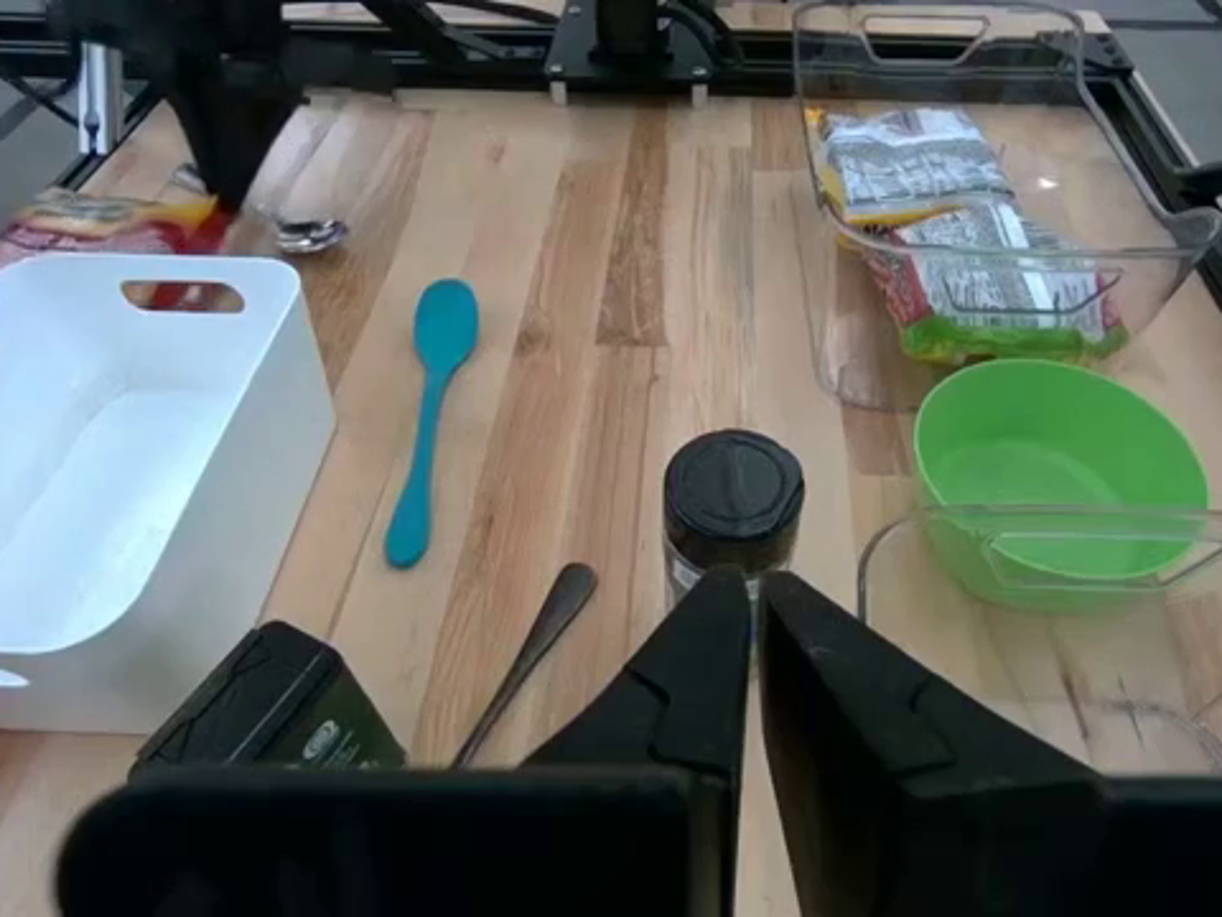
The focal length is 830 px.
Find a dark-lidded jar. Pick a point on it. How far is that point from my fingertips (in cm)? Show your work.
Where the fingertips would meet: pixel (756, 603), depth ~ 10.9 cm
Dark-lidded jar: pixel (737, 487), depth ~ 25.6 cm
Ahead = object depth - fingertip depth = 25.6 - 10.9 = 14.7 cm
Right of the fingertips ~ 0.8 cm
Down from the fingertips ~ -1.1 cm
Straight-line distance = sqrt(ahead**2 + right**2 + down**2) = sqrt(14.7**2 + 0.8**2 + (-1.1)**2) = 14.8 cm
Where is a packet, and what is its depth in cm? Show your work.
Position in the image: (907, 156)
Edge pixels: (818, 166), (999, 166)
Size in pixels = 999 - 818 = 181 px
Real size ~ 10.9 cm
Distance = focal length * real size / size in pixels = 830 * 10.9 / 181 = 50.0 cm
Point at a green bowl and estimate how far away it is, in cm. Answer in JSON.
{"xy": [1037, 434], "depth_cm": 39.6}
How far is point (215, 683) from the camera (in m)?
0.238
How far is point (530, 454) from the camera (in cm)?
40.4
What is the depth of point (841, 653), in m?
0.077
